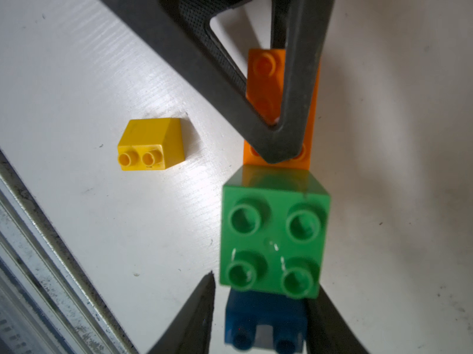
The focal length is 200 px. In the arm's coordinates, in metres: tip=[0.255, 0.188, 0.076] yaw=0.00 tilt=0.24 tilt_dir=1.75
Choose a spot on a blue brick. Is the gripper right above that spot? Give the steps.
Blue brick: pixel (264, 321)
Spot straight below the gripper: (253, 287)
Gap right in the image ≈ 0.005 m
Gap up in the image ≈ 0.007 m, after correcting for the viewing angle (in raw pixels, the point is below the landing spot)
Image right, in the arm's axes = (cos(yaw), sin(yaw)) = (cos(0.00), sin(0.00)) = (1.000, 0.000)
Image up, in the arm's axes = (-sin(yaw), cos(yaw)) = (0.000, 1.000)
Move = gap right × image right + gap up × image up = 0.005 × (1.000, 0.000) + 0.007 × (0.000, 1.000) = (0.005, 0.007) m
New position = tip + move = (0.255, 0.188) + (0.005, 0.007) = (0.260, 0.195) m
Length of the move = √(0.005² + 0.007²) = 0.009 m
Lined up (within 0.02 m)? 0.009 < 0.02, so yes
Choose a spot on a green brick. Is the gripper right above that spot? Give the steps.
Green brick: pixel (273, 239)
Spot straight below the gripper: (253, 287)
Gap right in the image ≈ 0.007 m
Gap up in the image ≈ 0.037 m
Image right, in the arm's axes = (cos(yaw), sin(yaw)) = (cos(0.00), sin(0.00)) = (1.000, 0.000)
Image up, in the arm's axes = (-sin(yaw), cos(yaw)) = (0.000, 1.000)
Move = gap right × image right + gap up × image up = 0.007 × (1.000, 0.000) + 0.037 × (0.000, 1.000) = (0.007, 0.037) m
New position = tip + move = (0.255, 0.188) + (0.007, 0.037) = (0.262, 0.225) m
Length of the move = √(0.007² + 0.037²) = 0.038 m
Lined up (within 0.02 m)? 0.038 ≥ 0.02, so no
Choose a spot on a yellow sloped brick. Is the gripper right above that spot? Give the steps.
Yellow sloped brick: pixel (150, 144)
Spot straight below the gripper: (253, 287)
Gap right in the image ≈ -0.068 m
Gap up in the image ≈ 0.060 m
Image right, in the arm's axes = (cos(yaw), sin(yaw)) = (cos(0.00), sin(0.00)) = (1.000, 0.000)
Image up, in the arm's axes = (-sin(yaw), cos(yaw)) = (0.000, 1.000)
Move = gap right × image right + gap up × image up = -0.068 × (1.000, 0.000) + 0.060 × (0.000, 1.000) = (-0.068, 0.060) m
New position = tip + move = (0.255, 0.188) + (-0.068, 0.060) = (0.187, 0.248) m
Length of the move = √((-0.068)² + 0.060²) = 0.091 m
Lined up (within 0.02 m)? 0.091 ≥ 0.02, so no
